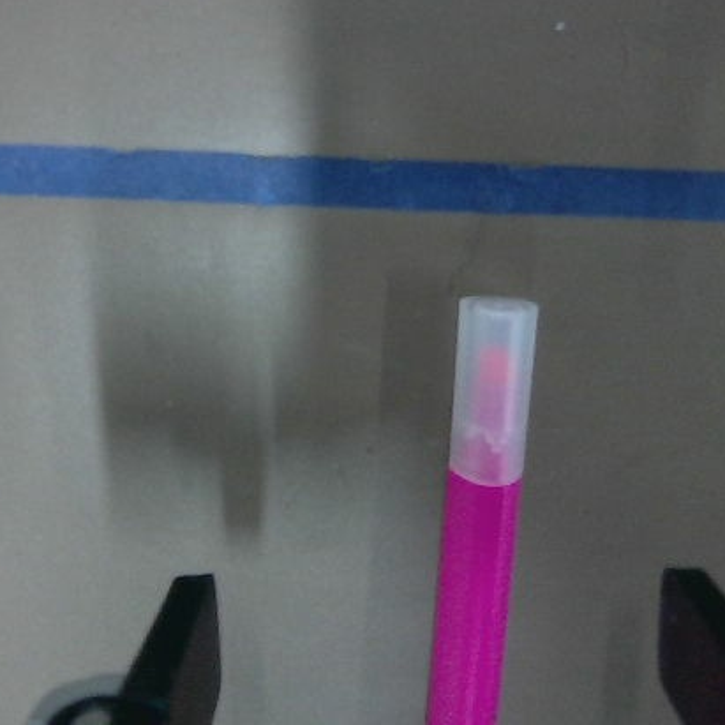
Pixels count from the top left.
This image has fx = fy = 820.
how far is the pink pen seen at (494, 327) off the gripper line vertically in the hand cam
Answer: Up 0.052 meters.
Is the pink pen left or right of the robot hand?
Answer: Right.
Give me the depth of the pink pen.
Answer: Around 0.164 meters.
